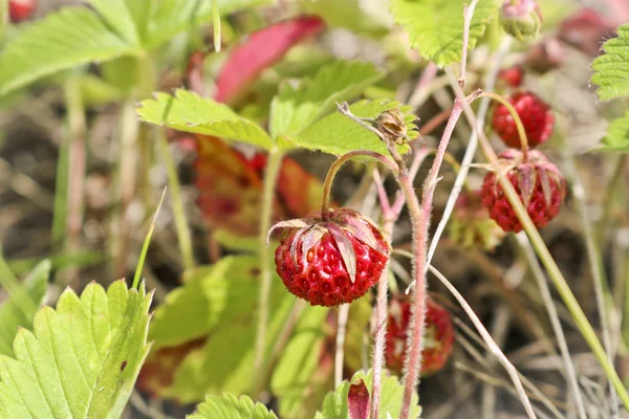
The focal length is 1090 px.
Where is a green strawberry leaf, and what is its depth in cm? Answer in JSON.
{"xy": [223, 327], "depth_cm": 16.6}
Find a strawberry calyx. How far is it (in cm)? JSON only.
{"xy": [338, 234], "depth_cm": 12.6}
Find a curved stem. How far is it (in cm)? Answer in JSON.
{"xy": [265, 263], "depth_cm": 15.3}
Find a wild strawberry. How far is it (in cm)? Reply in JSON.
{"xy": [331, 257], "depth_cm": 12.6}
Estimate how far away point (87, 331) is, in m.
0.134
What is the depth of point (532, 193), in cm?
13.7
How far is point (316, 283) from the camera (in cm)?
12.6
